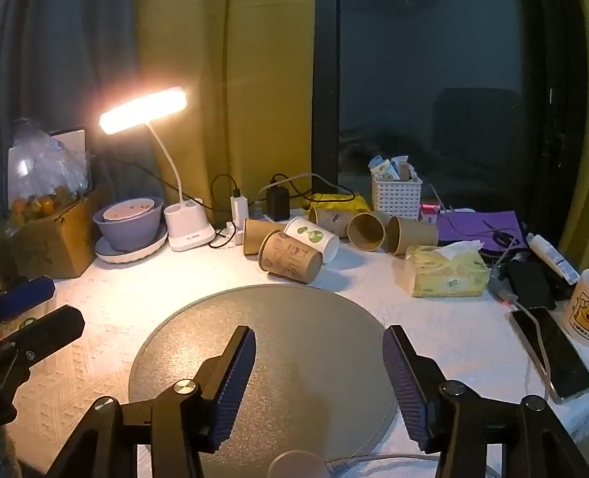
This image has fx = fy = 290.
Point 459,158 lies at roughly 0.775 meters from the camera.
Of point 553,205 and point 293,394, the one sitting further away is point 553,205.
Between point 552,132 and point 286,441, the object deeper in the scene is point 552,132.
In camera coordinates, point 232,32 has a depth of 0.458 meters.
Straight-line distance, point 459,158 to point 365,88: 0.383 meters.
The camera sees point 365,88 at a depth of 0.637 meters.
